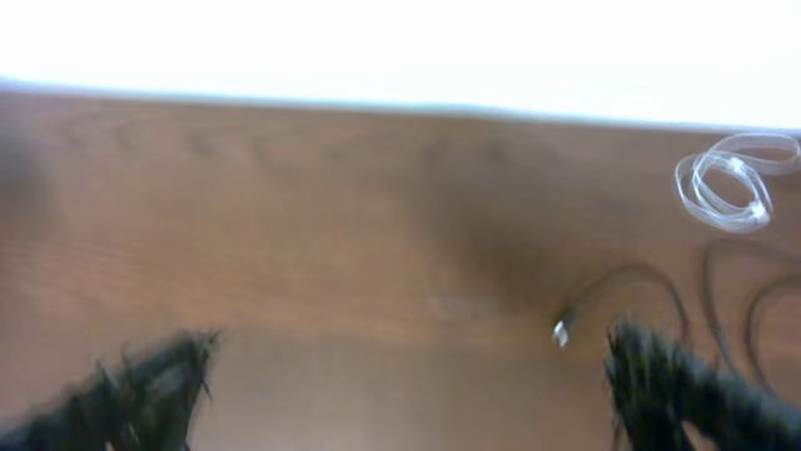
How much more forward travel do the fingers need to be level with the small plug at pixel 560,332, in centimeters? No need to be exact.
29 centimeters.
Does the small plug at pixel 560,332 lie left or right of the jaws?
Right.
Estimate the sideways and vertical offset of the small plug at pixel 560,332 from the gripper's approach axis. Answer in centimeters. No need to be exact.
18 centimeters right, 23 centimeters down.
